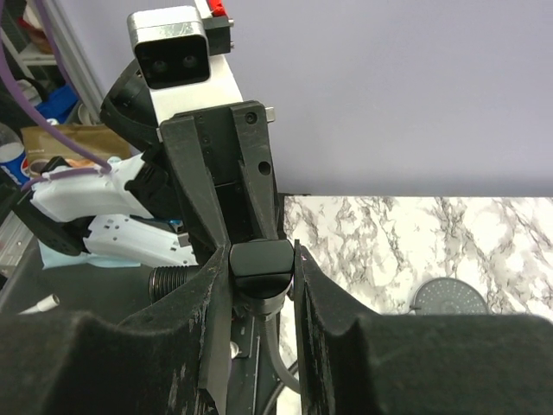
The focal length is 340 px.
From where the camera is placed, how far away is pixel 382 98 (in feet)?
1.968

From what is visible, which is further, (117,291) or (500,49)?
(117,291)

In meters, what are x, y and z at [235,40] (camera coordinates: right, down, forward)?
(-0.068, -0.267, 0.532)

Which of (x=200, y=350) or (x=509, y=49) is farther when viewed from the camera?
(x=509, y=49)

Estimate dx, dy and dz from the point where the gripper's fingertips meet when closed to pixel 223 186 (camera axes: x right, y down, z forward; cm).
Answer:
(-3.2, -3.6, 8.6)

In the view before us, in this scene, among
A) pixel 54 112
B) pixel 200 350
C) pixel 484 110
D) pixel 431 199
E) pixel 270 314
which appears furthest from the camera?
pixel 54 112

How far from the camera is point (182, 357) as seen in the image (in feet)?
0.216

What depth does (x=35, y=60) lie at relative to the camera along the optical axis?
198.7 centimetres

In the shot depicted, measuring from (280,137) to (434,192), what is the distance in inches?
15.13

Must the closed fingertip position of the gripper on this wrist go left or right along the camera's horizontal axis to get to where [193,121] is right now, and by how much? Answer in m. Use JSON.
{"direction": "left", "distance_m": 0.046}

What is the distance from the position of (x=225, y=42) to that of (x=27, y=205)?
14.98 inches

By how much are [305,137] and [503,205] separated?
0.454 metres

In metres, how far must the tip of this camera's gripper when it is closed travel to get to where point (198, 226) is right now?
0.074

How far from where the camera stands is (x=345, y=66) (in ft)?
1.822

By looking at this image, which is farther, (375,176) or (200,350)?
(375,176)

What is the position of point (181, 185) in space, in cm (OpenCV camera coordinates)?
(-5.9, -1.4, 20.5)

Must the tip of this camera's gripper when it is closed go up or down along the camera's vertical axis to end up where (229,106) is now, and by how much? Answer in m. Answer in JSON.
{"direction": "up", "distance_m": 0.086}

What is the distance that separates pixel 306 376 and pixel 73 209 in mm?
450

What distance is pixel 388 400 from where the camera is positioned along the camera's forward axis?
0.033 metres

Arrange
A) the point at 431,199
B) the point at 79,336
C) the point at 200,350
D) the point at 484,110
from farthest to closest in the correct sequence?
the point at 431,199 → the point at 484,110 → the point at 200,350 → the point at 79,336

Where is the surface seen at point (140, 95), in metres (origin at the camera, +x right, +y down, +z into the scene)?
(-0.110, -0.090, 0.267)

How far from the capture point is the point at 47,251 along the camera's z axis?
2.099ft

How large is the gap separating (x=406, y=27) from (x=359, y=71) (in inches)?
3.66

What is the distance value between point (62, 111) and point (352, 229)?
197.4 centimetres

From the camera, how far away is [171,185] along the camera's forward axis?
1.092 ft

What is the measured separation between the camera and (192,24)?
188mm

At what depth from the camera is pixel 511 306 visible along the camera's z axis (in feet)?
1.926
